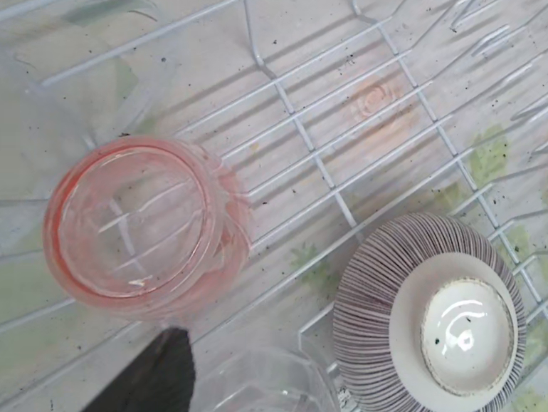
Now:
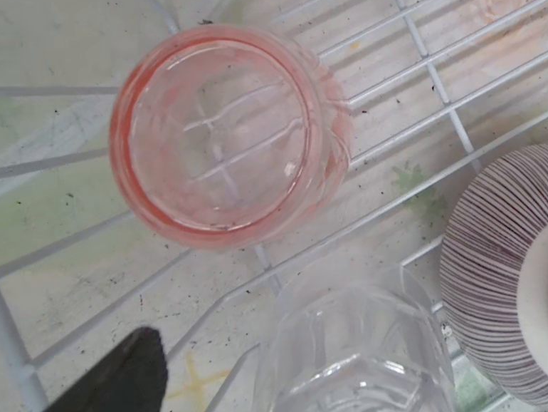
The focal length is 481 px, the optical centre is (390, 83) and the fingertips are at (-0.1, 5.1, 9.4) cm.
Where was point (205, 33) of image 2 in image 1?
[123, 143]
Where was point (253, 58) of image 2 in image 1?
[163, 160]
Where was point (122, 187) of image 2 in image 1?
[53, 269]
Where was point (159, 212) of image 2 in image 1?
[84, 286]
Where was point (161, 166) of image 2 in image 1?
[84, 257]
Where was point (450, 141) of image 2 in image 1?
[339, 221]
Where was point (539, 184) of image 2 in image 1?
[403, 243]
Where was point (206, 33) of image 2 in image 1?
[124, 142]
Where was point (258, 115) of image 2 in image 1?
[167, 214]
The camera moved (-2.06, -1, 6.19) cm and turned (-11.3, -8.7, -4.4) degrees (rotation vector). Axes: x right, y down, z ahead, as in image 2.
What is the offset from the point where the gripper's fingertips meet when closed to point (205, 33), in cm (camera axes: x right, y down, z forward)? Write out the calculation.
Match in image 1: (123, 143)
Lens distortion: small
Without the rotation = (123, 143) rotated by (11.3, 8.7, 4.4) degrees = (212, 30)
Parallax in x = 212 - 205 = 7 px, too small to triangulate
Estimated depth ≈ 14.5 cm
Right of the camera = (x - centre x) · depth / focal length = (205 - 390) · 14.5 / 481 = -5.6 cm
Down from the camera = (y - centre y) · depth / focal length = (33 - 83) · 14.5 / 481 = -1.5 cm
From the fingertips = (right, down, depth) - fingertips = (-5.6, -1.5, 14.5) - (-0.1, 5.1, 9.4) = (-5.5, -6.6, 5.1) cm
Between the fingers? no
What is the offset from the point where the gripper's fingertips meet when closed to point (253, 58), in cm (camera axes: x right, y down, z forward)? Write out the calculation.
Match in image 1: (163, 160)
Lens distortion: small, but non-square pixels can throw off triangulation
Estimated depth ≈ 14.8 cm
Right of the camera = (x - centre x) · depth / focal length = (253 - 390) · 14.8 / 481 = -4.2 cm
Down from the camera = (y - centre y) · depth / focal length = (58 - 83) · 14.8 / 481 = -0.8 cm
From the fingertips = (right, down, depth) - fingertips = (-4.2, -0.8, 14.8) - (-0.1, 5.1, 9.4) = (-4.1, -5.9, 5.4) cm
Between the fingers? no
